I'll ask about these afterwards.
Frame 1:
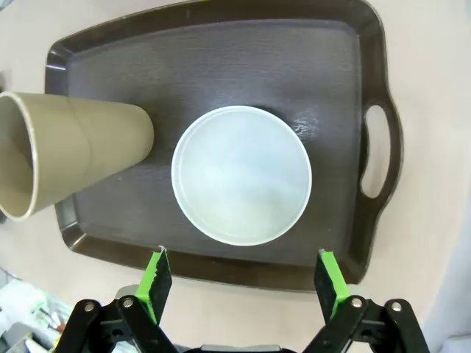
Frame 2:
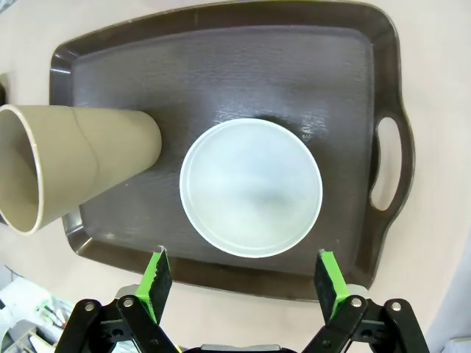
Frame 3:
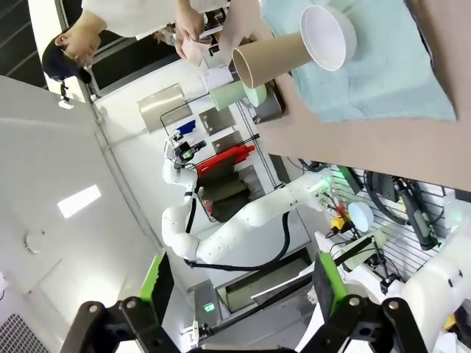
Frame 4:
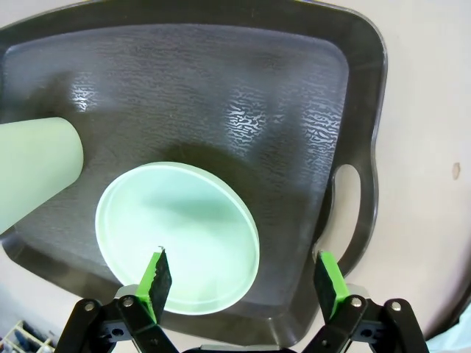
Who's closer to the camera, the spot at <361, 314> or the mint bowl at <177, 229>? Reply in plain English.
The spot at <361, 314> is closer.

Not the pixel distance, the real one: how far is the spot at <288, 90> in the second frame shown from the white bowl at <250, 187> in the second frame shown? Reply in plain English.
They're about 9.8 cm apart.

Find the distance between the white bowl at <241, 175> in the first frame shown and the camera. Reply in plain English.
Maybe 25.9 cm.

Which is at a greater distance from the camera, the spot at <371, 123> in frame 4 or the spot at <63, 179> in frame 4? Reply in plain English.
The spot at <63, 179> in frame 4 is the farther one.

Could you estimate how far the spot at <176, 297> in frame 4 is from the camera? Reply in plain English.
It's 18.5 cm away.

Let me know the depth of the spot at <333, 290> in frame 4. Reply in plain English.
It's roughly 10.2 cm from the lens.

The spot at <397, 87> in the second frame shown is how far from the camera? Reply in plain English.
About 18.7 cm from the camera.

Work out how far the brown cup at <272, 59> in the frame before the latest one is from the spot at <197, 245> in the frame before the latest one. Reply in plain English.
Approximately 89.2 cm.

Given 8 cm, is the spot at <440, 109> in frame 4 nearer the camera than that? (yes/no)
No

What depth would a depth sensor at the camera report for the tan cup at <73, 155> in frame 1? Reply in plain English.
Looks like 15.1 cm.

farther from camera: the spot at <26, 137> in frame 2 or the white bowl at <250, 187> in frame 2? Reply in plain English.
The white bowl at <250, 187> in frame 2, I'd say.

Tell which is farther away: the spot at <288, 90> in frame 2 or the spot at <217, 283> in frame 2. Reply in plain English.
My answer is the spot at <217, 283> in frame 2.

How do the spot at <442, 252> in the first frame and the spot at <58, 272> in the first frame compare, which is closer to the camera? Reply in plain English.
The nearer one is the spot at <442, 252> in the first frame.

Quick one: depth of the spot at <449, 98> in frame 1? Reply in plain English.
I'd estimate 20.0 cm.

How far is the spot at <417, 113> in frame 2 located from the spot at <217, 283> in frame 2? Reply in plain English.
Roughly 27.0 cm in a straight line.

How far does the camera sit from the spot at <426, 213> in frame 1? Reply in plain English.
That's 23.4 cm.

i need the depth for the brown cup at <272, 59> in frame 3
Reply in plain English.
The brown cup at <272, 59> in frame 3 sits about 44.4 cm away.

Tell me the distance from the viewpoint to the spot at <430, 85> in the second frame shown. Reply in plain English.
Looks like 19.6 cm.

